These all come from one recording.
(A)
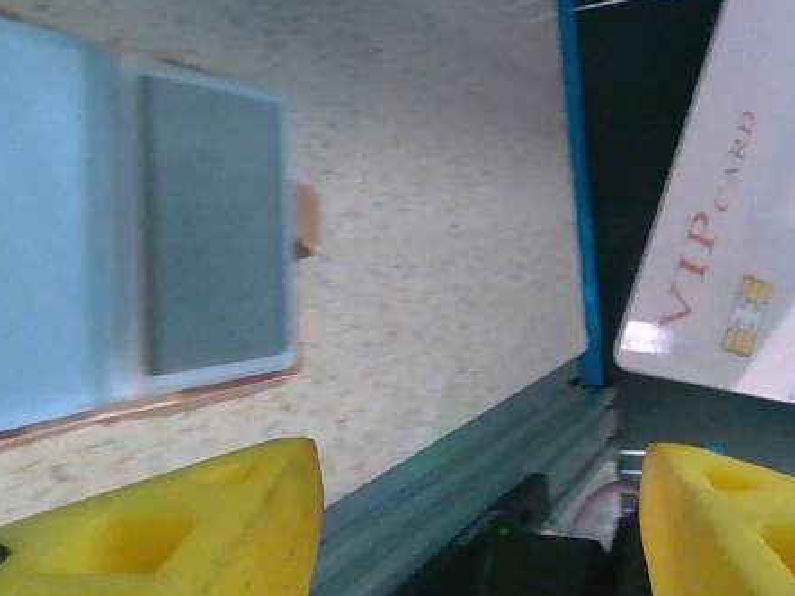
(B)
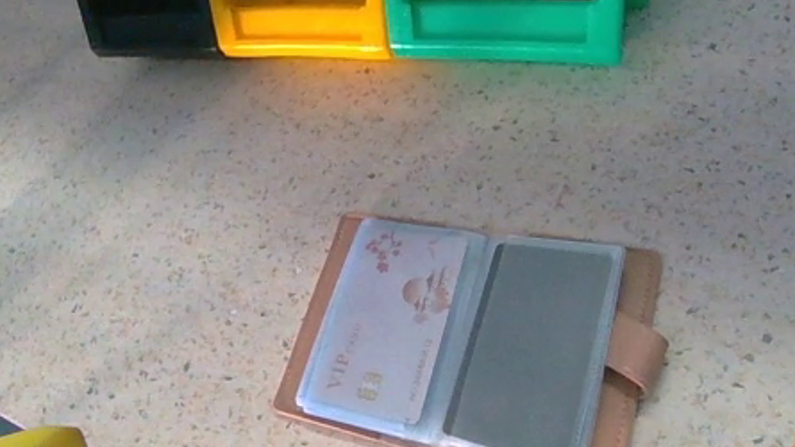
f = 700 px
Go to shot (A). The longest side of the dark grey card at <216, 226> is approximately 86 millimeters.
